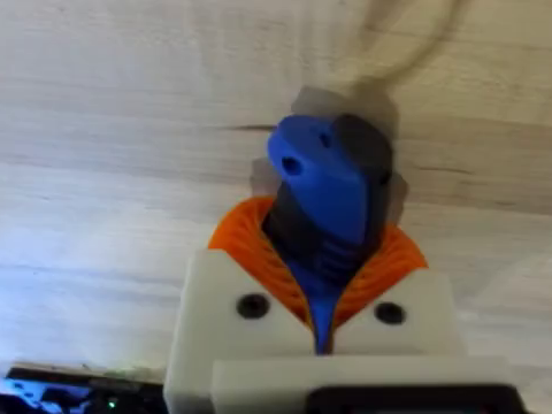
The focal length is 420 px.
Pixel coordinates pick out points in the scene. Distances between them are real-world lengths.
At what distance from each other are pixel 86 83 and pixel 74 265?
0.132m

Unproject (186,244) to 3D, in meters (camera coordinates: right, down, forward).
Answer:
(-0.049, 0.021, 0.241)

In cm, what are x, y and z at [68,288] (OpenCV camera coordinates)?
(-13.4, 5.3, 28.8)

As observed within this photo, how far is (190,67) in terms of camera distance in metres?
0.168

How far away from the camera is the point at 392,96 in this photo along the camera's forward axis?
16.1cm

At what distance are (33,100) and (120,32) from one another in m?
0.058

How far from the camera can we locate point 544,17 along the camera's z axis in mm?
133

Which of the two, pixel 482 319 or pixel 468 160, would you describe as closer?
pixel 468 160

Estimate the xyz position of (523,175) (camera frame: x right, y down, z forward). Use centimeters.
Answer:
(10.9, -1.4, 17.5)

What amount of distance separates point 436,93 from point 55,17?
0.147 meters

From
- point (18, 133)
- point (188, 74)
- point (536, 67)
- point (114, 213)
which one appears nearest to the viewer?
point (536, 67)

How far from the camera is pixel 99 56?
0.172m

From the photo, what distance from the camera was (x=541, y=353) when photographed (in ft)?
0.851

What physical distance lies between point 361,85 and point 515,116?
63 mm

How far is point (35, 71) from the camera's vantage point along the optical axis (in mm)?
182

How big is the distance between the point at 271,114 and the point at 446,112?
0.233 feet

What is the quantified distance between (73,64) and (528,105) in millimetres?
181

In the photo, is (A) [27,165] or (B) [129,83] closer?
(B) [129,83]

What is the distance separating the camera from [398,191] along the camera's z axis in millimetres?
192

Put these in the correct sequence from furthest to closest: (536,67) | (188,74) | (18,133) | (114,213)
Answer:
(114,213) > (18,133) > (188,74) > (536,67)

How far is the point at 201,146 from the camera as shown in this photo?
193 millimetres

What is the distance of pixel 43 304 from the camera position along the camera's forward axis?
305mm
